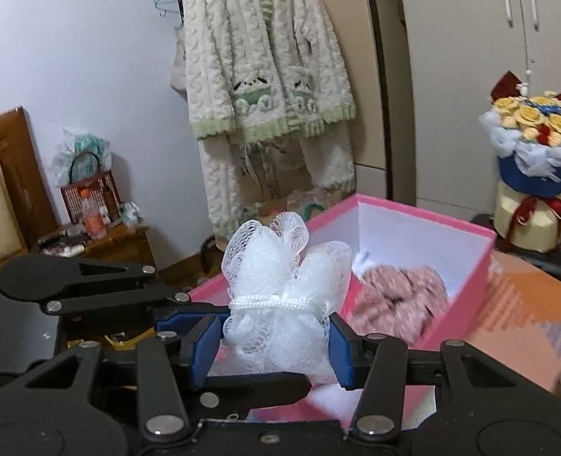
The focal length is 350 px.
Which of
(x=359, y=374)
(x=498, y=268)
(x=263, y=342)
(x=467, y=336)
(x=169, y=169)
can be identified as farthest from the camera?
(x=169, y=169)

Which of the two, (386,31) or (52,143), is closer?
(386,31)

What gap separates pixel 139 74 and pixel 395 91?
1.04 metres

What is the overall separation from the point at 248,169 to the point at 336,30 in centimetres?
75.0

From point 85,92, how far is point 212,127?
2.376ft

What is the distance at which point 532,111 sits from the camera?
0.56 meters

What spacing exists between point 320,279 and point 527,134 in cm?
65.7

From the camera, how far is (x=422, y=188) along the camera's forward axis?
1.06 metres

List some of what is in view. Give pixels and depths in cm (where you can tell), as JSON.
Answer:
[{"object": "flower bouquet", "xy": [536, 134], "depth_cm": 54.4}, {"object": "open pink box", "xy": [426, 216], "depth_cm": 41.0}, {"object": "cluttered bedside table", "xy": [102, 243], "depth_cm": 110.1}, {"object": "fluffy cardigan", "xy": [264, 53], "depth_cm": 97.2}, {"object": "white mesh bath sponge", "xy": [283, 292]}, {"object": "pink floral cloth", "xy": [407, 297], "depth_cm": 32.9}]

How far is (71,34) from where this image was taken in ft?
3.65

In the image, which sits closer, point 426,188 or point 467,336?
point 467,336

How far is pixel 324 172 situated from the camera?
1.32 m

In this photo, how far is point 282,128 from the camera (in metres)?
1.05

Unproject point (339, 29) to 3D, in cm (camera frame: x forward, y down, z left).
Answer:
(111.7, -70.6, -21.3)

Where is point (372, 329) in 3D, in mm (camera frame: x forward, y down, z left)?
(316, 94, -86)

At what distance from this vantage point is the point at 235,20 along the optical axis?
910mm

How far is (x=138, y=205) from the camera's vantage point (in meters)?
1.52

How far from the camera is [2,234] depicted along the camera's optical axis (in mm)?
1033
